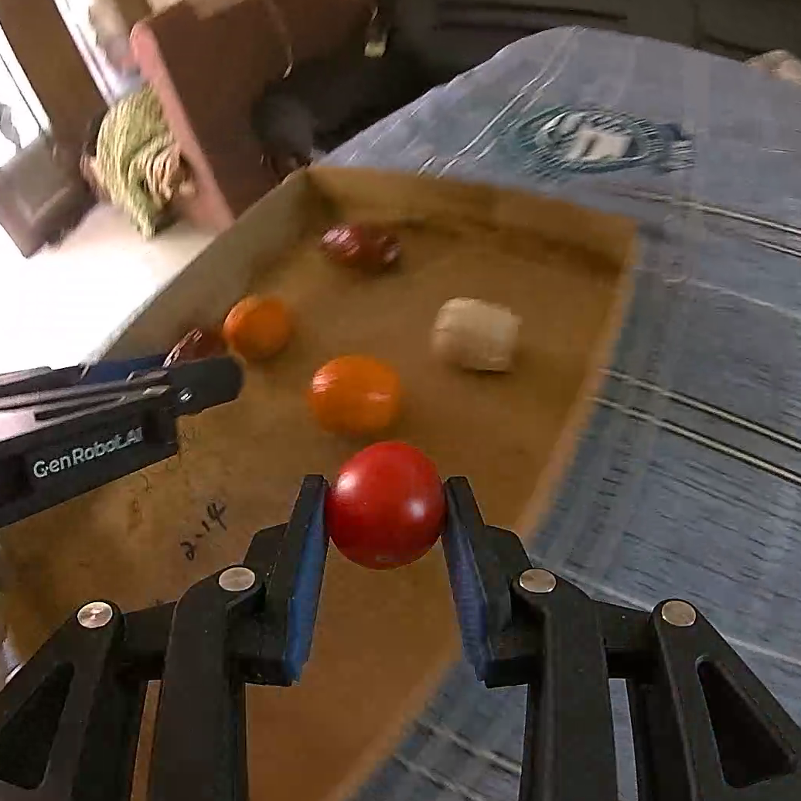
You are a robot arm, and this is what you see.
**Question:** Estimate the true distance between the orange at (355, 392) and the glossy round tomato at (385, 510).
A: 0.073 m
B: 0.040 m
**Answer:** A

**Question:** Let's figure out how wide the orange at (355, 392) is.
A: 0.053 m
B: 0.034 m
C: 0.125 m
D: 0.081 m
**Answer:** B

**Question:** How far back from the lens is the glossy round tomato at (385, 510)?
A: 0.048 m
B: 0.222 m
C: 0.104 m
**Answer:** C

